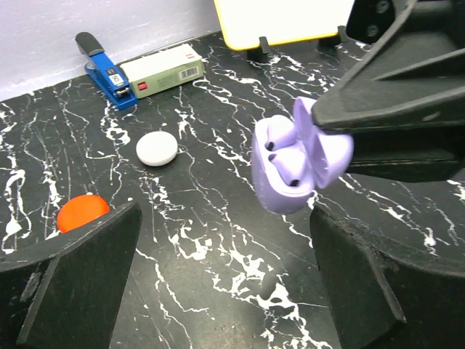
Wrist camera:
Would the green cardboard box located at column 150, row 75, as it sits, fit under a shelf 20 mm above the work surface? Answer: Nope
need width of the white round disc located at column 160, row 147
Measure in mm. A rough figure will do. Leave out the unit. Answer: 47
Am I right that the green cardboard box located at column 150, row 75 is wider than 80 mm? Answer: Nope
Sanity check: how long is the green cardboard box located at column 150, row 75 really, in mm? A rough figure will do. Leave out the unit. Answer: 112
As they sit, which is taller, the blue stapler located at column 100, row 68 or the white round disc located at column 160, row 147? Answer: blue stapler
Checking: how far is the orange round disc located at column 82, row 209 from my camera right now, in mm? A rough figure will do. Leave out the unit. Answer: 281
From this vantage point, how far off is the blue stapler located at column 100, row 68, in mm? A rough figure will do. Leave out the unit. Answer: 408
